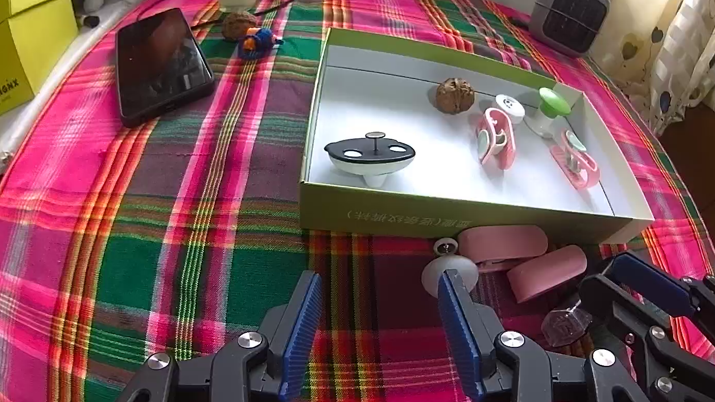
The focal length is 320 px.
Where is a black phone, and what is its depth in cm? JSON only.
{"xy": [160, 66], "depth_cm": 18.7}
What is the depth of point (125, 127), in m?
0.162
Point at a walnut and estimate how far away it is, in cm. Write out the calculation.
Position in the image: (454, 95)
Edges: (434, 95), (475, 97)
Apparent size = √((475 - 434)² + (97 - 95)²) = 41 px
Actual size ≈ 2.9 cm
Depth = focal length × actual size / apparent size = 320 × 2.9 / 41 = 22.6 cm
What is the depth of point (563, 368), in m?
0.065
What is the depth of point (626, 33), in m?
0.498
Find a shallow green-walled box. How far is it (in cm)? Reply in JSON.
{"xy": [322, 208], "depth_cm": 13.6}
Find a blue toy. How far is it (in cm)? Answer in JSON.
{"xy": [255, 40], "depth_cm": 21.6}
